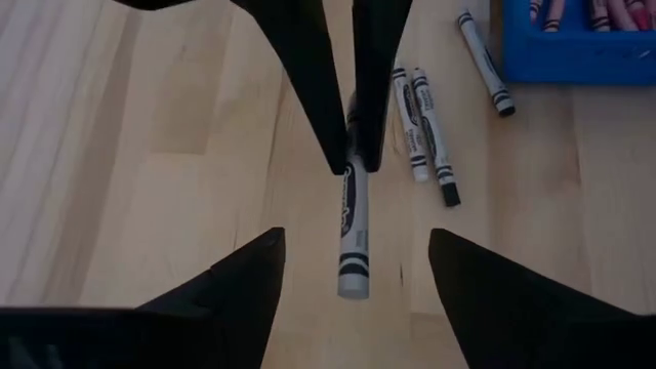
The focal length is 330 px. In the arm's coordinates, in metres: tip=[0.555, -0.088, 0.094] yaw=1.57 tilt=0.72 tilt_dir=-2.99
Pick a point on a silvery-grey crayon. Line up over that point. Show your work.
Silvery-grey crayon: pixel (353, 241)
Where the gripper would land: (361, 245)
Error right in the image ≈ -0.002 m
Error up in the image ≈ -0.002 m
Image right, in the arm's axes = (cos(yaw), sin(yaw)) = (cos(1.57), sin(1.57)) = (0.001, 1.000)
Image up, in the arm's axes = (-sin(yaw), cos(yaw)) = (-1.000, 0.001)
Move = error right × image right + error up × image up = -0.002 × (0.001, 1.000) + (-0.002) × (-1.000, 0.001) = (0.002, -0.002) m
New position = tip + move = (0.555, -0.088) + (0.002, -0.002) = (0.557, -0.090) m
Distance to move = √(0.002² + (-0.002)²) = 0.003 m
Lined up before the move (within 0.02 m)? 0.003 < 0.02, so yes
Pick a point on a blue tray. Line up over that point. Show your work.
Blue tray: pixel (574, 51)
Where the gripper would land: (361, 245)
Error right in the image ≈ 0.105 m
Error up in the image ≈ 0.096 m
Image right, in the arm's axes = (cos(yaw), sin(yaw)) = (cos(1.57), sin(1.57)) = (0.001, 1.000)
Image up, in the arm's axes = (-sin(yaw), cos(yaw)) = (-1.000, 0.001)
Move = error right × image right + error up × image up = 0.105 × (0.001, 1.000) + 0.096 × (-1.000, 0.001) = (-0.096, 0.105) m
New position = tip + move = (0.555, -0.088) + (-0.096, 0.105) = (0.459, 0.017) m
Distance to move = √((-0.096)² + 0.105²) = 0.142 m
Lined up before the move (within 0.02 m)? 0.142 ≥ 0.02, so no
